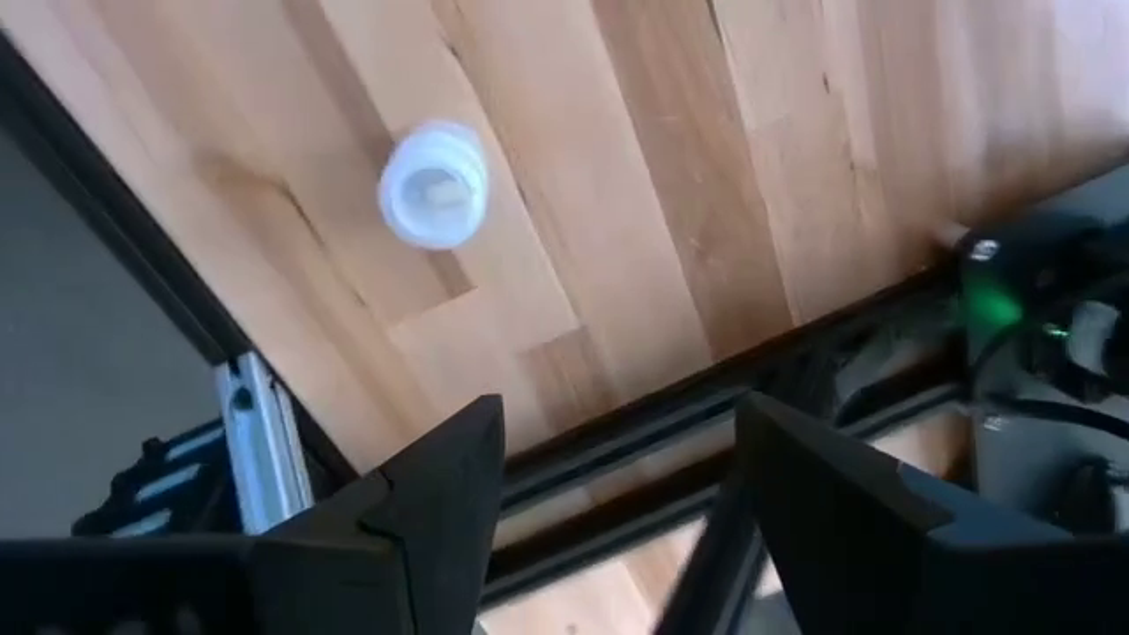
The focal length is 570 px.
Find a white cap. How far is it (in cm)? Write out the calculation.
Location: (433, 193)
Opposite edges: (380, 186), (487, 186)
Apparent span = 487 - 380 = 107 px
True span: about 3.3 cm
Distance = focal length * true span / apparent span = 570 * 3.3 / 107 = 17.6 cm
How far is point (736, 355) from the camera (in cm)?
29.9
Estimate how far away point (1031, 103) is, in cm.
26.5
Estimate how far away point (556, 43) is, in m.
0.22
